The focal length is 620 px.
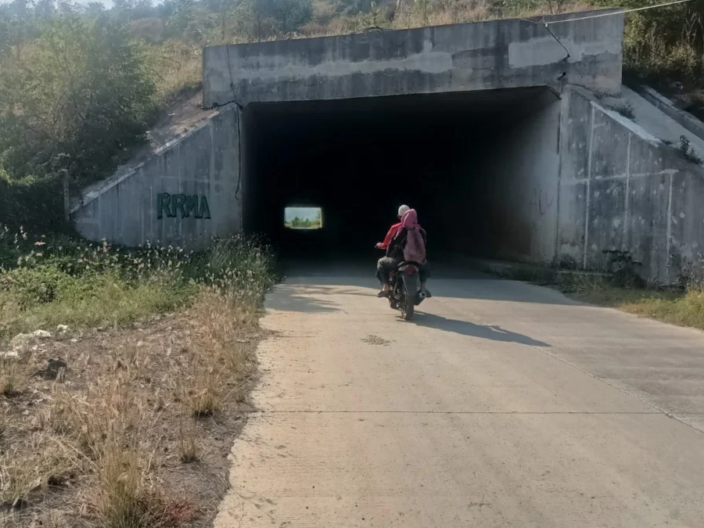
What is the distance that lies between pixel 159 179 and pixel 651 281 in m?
11.1

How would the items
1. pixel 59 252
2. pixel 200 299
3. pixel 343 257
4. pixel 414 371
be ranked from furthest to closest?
1. pixel 343 257
2. pixel 59 252
3. pixel 200 299
4. pixel 414 371

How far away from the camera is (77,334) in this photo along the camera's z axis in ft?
23.5

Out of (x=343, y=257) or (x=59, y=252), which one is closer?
(x=59, y=252)

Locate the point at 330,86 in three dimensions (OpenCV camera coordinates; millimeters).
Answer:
(-564, -4639, 16250)

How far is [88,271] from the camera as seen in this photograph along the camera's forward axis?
10531 millimetres

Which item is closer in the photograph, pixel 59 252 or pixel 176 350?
pixel 176 350

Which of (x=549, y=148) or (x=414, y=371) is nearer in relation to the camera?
(x=414, y=371)

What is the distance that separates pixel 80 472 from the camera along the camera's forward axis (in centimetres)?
369

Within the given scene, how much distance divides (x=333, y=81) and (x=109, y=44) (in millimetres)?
5674

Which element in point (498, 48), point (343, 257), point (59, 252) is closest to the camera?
point (59, 252)

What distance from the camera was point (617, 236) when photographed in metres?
12.9

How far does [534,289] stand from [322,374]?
26.3 feet

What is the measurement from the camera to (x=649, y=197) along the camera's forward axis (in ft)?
39.5

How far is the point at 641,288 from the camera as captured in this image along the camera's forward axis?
1209 cm

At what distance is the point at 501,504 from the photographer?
11.7 ft

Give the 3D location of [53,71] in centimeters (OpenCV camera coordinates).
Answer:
(-726, -468, 1512)

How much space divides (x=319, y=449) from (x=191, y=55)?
19667 millimetres

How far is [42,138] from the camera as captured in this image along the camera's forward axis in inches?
601

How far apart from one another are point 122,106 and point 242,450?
13.5 meters

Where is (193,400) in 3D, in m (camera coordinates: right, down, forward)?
(-1.21, 1.04, 4.75)

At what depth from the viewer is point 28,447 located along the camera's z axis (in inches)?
155

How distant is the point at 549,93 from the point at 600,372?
1008cm
